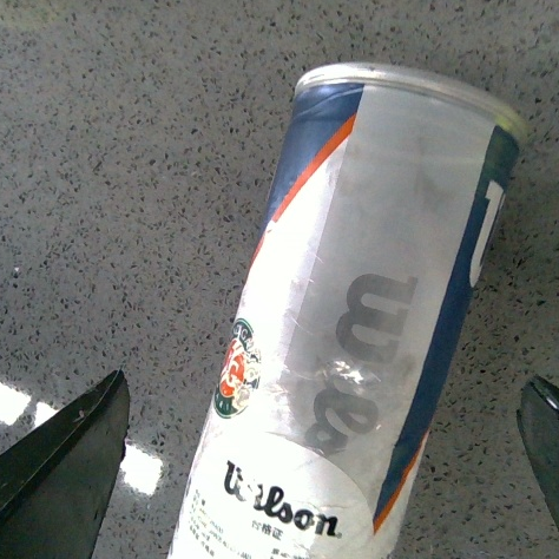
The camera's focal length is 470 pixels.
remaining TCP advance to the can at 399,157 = 4.1 cm
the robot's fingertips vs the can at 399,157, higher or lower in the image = lower
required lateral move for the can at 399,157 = right
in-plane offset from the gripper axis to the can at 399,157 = right 2.2 cm, up 3.8 cm
